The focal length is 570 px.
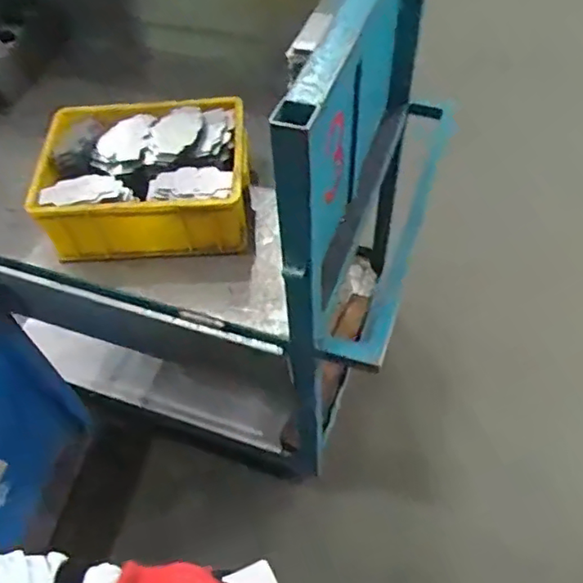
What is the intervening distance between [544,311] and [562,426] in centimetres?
36.1

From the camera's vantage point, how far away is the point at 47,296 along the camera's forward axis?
1.018 metres

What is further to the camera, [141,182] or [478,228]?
[478,228]

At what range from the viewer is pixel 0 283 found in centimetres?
101.4

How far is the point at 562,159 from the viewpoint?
4.471 ft

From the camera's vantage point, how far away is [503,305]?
1629mm

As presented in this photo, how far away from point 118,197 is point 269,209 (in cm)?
26.5

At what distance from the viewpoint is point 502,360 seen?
169.6cm

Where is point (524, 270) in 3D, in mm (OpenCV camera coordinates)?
(639, -58, 1560)

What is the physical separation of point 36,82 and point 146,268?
58.6 centimetres

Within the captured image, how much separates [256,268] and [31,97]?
0.685 meters

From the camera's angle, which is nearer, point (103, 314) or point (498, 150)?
point (103, 314)

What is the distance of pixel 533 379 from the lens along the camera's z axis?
168.1cm

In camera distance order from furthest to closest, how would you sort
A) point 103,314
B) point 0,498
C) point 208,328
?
point 0,498 > point 103,314 > point 208,328

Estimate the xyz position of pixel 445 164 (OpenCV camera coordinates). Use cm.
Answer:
(37.2, -30.7, 137.7)

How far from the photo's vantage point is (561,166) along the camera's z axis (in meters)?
1.374

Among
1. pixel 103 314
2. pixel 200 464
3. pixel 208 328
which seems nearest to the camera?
pixel 208 328

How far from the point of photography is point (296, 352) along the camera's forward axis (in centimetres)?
86.8

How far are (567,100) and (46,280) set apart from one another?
115.4 cm

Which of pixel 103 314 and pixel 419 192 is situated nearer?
pixel 103 314

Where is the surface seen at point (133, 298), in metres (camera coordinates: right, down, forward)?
(-0.263, 0.012, 0.946)

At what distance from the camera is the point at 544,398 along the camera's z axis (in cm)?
169.0

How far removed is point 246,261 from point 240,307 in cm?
9.3
